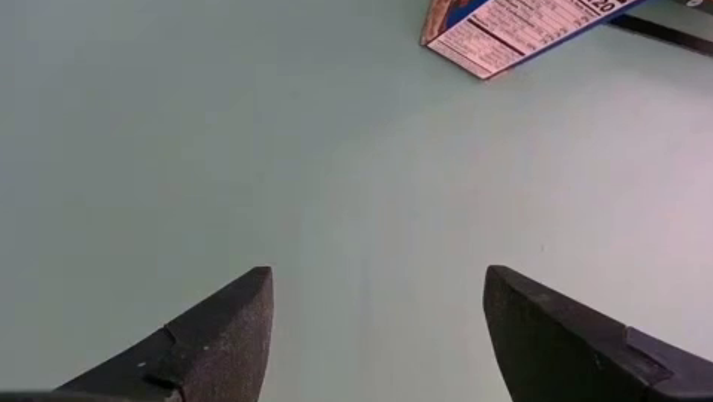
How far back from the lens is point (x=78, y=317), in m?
0.171 meters.
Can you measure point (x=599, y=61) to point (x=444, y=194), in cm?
Estimated: 14.7 centimeters.
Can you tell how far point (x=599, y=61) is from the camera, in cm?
Roughly 30.2 centimeters.
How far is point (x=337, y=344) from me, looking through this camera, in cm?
Close to 21.0 centimeters.
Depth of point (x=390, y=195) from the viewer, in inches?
It's roughly 9.1 inches from the lens.
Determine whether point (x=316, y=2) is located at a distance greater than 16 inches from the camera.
No.
